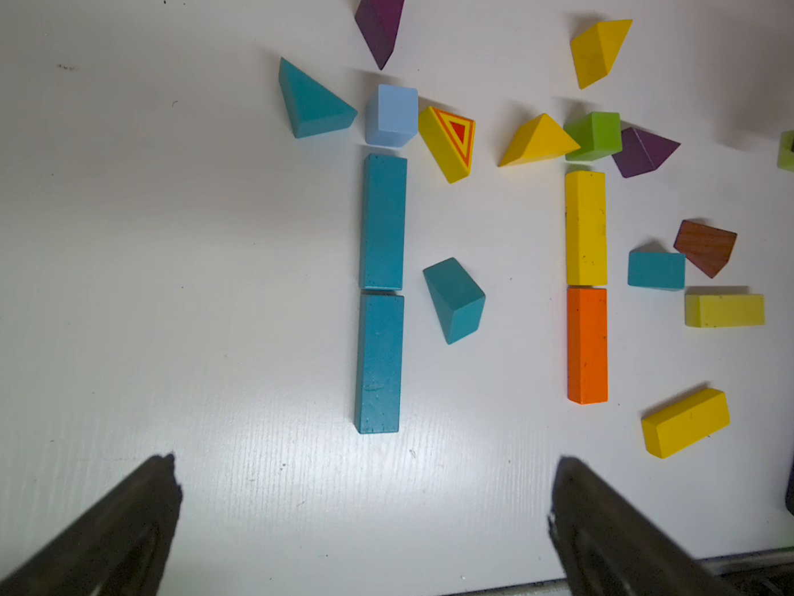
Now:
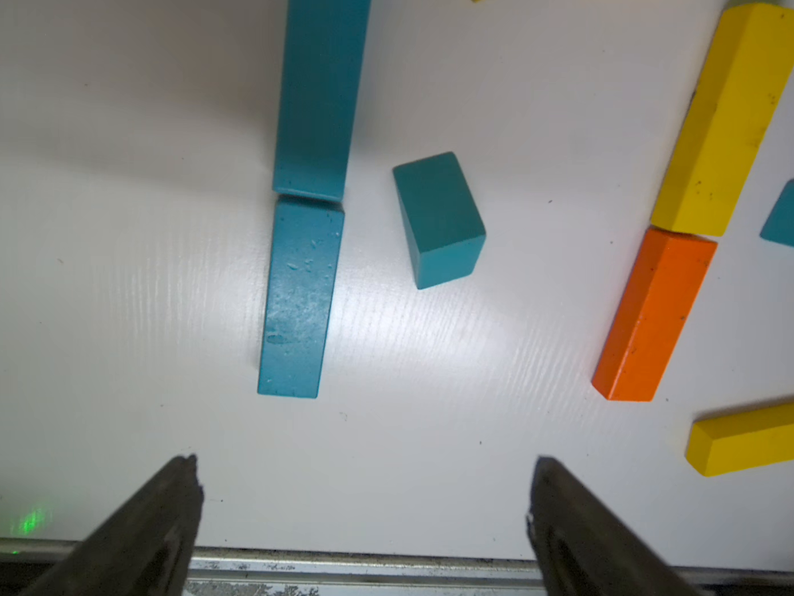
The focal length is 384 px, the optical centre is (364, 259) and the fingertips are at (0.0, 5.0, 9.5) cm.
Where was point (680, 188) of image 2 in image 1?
[575, 261]
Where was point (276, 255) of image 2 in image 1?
[365, 329]
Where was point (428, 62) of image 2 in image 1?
[433, 213]
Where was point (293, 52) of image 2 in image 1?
[370, 216]
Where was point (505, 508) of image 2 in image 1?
[533, 519]
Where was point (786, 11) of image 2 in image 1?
[593, 172]
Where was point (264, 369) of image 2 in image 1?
[362, 413]
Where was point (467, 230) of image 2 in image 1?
[475, 295]
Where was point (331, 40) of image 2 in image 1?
[389, 208]
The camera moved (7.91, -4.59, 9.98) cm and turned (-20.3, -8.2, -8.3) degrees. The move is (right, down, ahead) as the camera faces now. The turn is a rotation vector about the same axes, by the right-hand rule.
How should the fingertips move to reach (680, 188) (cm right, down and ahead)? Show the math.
Same point in image 1: (575, 261)
Lens distortion: small, but non-square pixels can throw off triangulation
Estimated depth ≈ 18.0 cm
Right of the camera ≈ 14.8 cm
Down from the camera ≈ -3.1 cm
From the fingertips = (right, down, depth) - fingertips = (14.8, -3.1, 18.0) - (0.0, 5.0, 9.5) = (14.8, -8.1, 8.5) cm
Would closing now pinch that exact spot? no
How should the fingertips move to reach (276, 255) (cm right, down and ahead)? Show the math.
Same point in image 1: (365, 329)
Lens distortion: small
Without the rotation = (365, 329) rotated by (20.3, 8.2, 8.3) degrees = (420, 195)
Disparity in x = 420 - 276 = 144 px
Pixels from centre = 420 - 364 = 56 px
Depth = (focal length * move right - pixels from centre * move ahead) / disparity = (384 * 7.91 - 56 * 9.98) / 144 = (3037.44 - 558.88) / 144 = 2478.56 / 144 = 17.2 cm
Right of the camera = (x - centre x) * depth / focal length = (276 - 364) * 17.2 / 384 = -3.9 cm
Down from the camera = (y - centre y) * depth / focal length = (255 - 259) * 17.2 / 384 = -0.2 cm
From the fingertips = (right, down, depth) - fingertips = (-3.9, -0.2, 17.2) - (0.0, 5.0, 9.5) = (-3.9, -5.2, 7.7) cm
Would closing now pinch that exact spot? no
